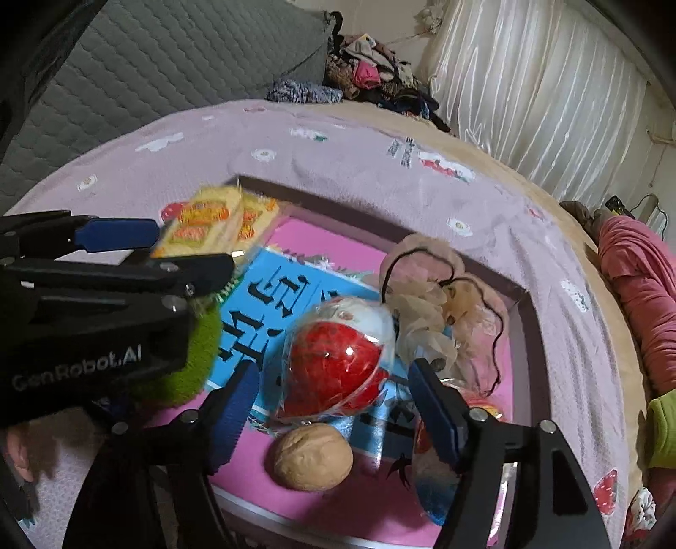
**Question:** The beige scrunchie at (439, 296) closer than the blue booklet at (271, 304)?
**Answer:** Yes.

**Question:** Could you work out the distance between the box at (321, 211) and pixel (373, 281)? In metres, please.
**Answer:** 0.080 metres.

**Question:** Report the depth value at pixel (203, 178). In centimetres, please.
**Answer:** 25.6 centimetres.

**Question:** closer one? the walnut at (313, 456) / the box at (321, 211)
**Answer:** The walnut.

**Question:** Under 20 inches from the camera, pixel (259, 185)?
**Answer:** Yes.

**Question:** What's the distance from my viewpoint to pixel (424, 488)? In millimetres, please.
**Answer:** 82 millimetres.

